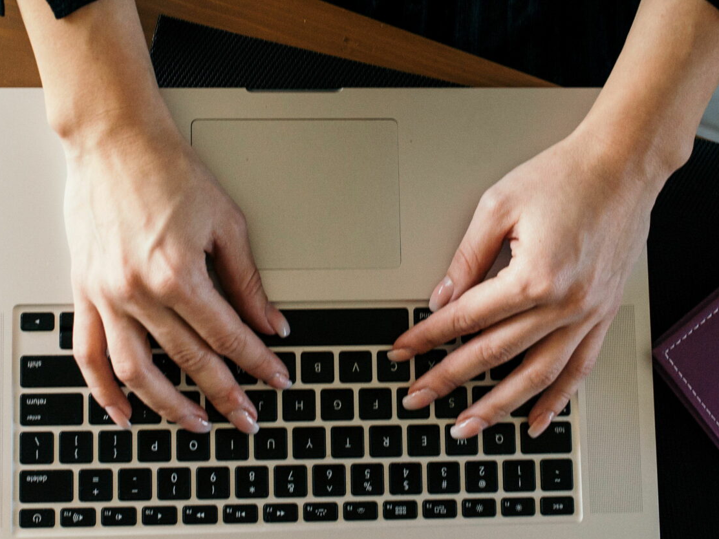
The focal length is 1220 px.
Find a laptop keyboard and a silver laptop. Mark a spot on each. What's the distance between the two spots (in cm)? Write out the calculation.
Laptop keyboard: pixel (288, 446), depth ≈ 58.6 cm
Silver laptop: pixel (341, 406), depth ≈ 59.0 cm
Difference in the image plane ≈ 3.1 cm
Depth difference = 59.0 - 58.6 = 0.4 cm
Total distance = sqrt(difference in the image plane^2 + depth difference^2) = sqrt(3.1^2 + 0.4^2) = 3.1 cm
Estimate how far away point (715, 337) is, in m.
0.62
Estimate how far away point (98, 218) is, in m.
0.58
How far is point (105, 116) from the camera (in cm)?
58.5
